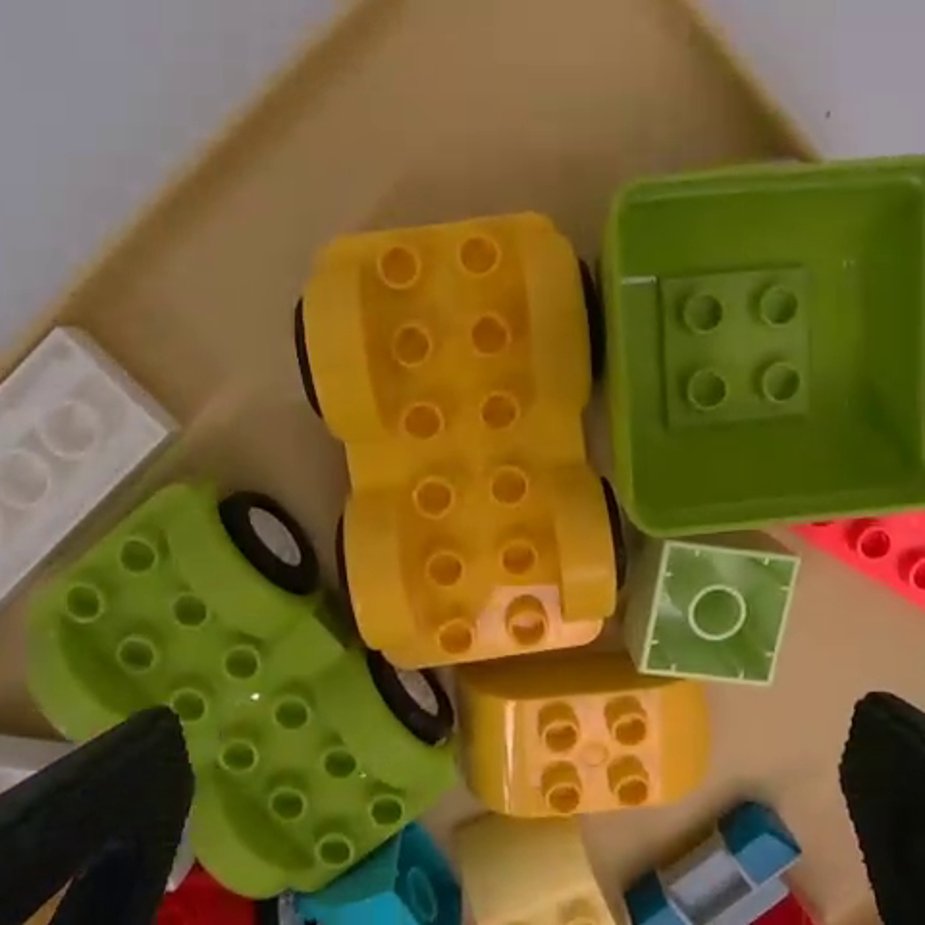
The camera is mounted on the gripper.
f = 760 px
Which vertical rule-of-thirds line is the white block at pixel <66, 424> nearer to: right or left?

left

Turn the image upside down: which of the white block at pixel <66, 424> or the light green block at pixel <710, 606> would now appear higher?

the light green block

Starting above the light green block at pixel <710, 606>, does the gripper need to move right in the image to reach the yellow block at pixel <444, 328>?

no

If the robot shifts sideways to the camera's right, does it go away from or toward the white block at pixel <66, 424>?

away from

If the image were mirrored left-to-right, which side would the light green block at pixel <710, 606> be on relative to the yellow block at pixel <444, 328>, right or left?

left

